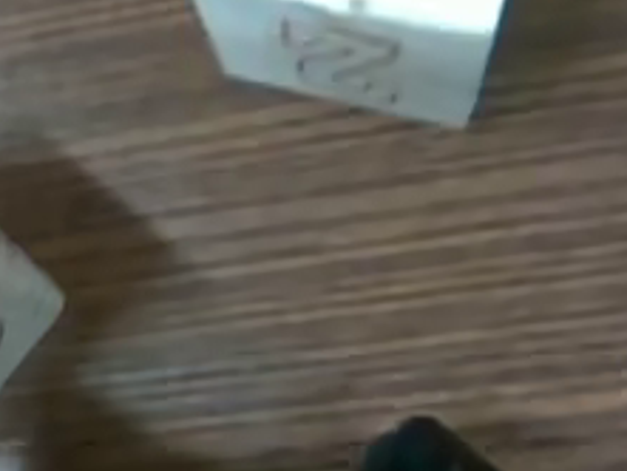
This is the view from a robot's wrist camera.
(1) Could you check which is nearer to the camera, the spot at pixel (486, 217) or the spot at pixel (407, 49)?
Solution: The spot at pixel (407, 49).
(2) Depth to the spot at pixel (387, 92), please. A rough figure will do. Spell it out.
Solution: One hundred ten millimetres.
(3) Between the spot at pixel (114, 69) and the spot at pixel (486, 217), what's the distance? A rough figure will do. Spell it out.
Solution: Fifty-two millimetres.
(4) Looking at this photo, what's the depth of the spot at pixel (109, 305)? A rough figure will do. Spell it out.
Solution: One hundred seventeen millimetres.
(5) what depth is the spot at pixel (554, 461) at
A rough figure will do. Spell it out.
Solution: One hundred ten millimetres.
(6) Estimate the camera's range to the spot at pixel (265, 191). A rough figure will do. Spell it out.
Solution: One hundred eighteen millimetres.
